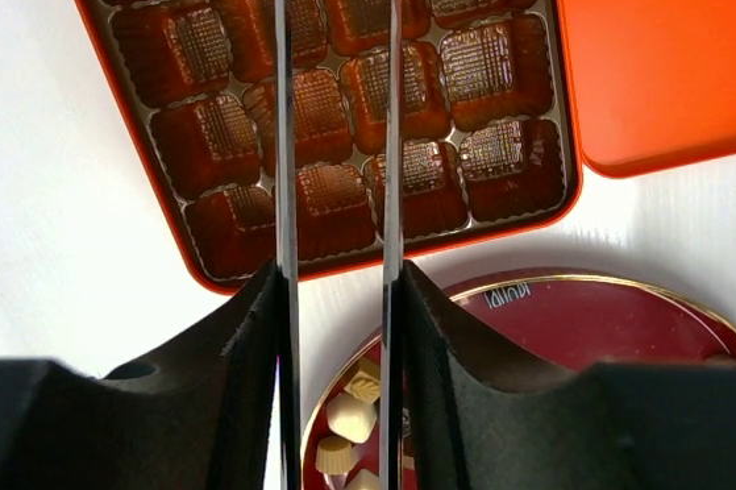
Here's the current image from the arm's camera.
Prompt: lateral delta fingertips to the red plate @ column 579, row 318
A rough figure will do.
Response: right by 14 centimeters

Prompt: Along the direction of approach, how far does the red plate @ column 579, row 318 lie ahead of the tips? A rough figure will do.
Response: ~6 centimeters

